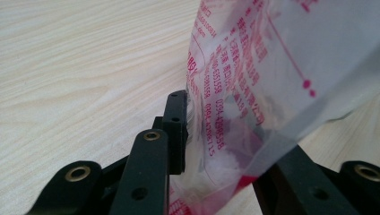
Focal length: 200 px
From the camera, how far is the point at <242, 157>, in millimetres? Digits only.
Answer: 66
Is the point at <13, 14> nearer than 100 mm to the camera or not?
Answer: no
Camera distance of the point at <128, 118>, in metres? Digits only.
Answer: 0.148
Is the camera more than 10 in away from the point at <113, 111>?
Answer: no
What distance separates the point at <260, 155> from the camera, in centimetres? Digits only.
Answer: 6.1
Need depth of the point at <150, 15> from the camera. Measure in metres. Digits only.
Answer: 0.241
